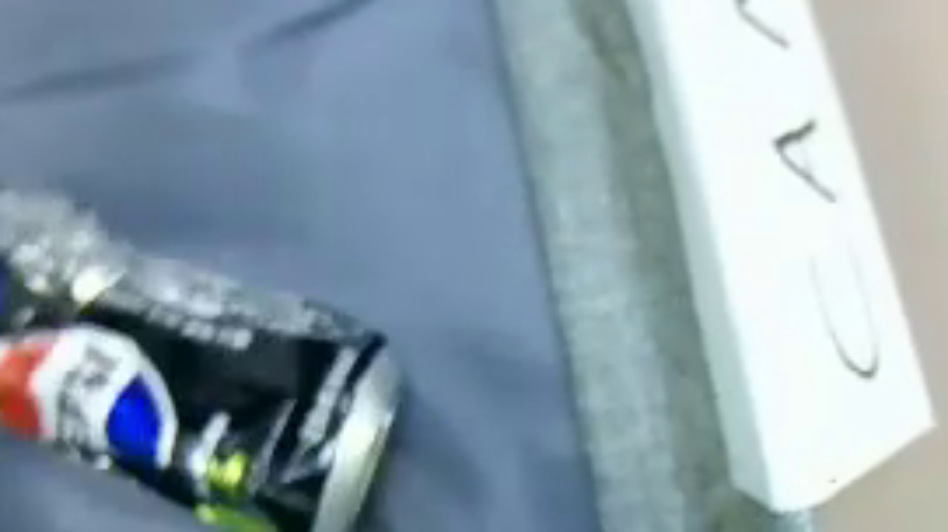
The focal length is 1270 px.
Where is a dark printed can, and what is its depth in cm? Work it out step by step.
Pixel: (243, 400)
Opposite edges: (91, 462), (173, 261)
Apparent size = √((173 - 91)² + (462 - 261)²) = 217 px
Real size ≈ 4.8 cm
Depth = focal length · real size / apparent size = 1270 · 4.8 / 217 = 28.1 cm
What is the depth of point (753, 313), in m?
0.211
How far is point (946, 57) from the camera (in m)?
0.313
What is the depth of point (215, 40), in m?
0.293
